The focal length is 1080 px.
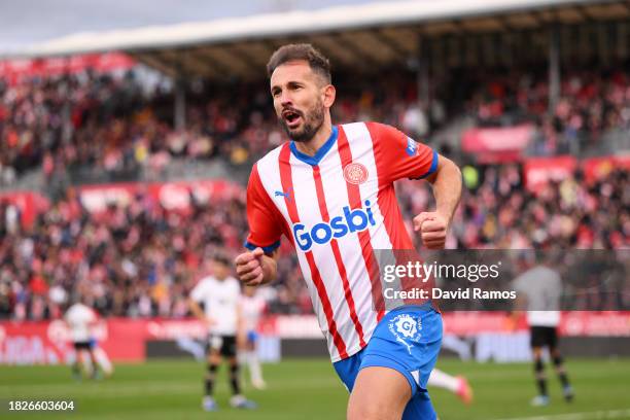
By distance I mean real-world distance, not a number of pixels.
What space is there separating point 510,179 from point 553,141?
192 cm

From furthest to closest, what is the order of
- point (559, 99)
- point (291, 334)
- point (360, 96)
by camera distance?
1. point (360, 96)
2. point (559, 99)
3. point (291, 334)

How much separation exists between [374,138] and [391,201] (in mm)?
382

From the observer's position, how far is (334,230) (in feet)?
19.3

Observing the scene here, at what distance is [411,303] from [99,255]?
30.4 metres

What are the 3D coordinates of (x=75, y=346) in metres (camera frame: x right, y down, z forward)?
(-5.46, 3.11, 24.64)

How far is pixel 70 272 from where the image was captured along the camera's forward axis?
1385 inches

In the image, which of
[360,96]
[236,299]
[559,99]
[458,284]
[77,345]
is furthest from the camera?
[360,96]

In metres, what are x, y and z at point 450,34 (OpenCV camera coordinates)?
(4.92, -6.39, 39.28)

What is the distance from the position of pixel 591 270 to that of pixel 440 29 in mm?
32085

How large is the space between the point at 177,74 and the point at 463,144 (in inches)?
563

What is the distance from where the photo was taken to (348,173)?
602cm

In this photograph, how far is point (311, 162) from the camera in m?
6.10

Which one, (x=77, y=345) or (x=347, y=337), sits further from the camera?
(x=77, y=345)

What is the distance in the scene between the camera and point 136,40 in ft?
136

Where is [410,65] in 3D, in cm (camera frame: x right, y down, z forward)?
(367, -557, 4159)

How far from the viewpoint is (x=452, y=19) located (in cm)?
3697

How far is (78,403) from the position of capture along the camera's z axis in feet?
57.1

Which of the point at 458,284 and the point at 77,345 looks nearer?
the point at 458,284

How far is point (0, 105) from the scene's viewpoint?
4769 centimetres

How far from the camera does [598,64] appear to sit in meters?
36.3

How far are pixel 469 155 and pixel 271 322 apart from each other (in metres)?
8.53

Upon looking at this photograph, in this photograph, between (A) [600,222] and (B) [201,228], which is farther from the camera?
(B) [201,228]
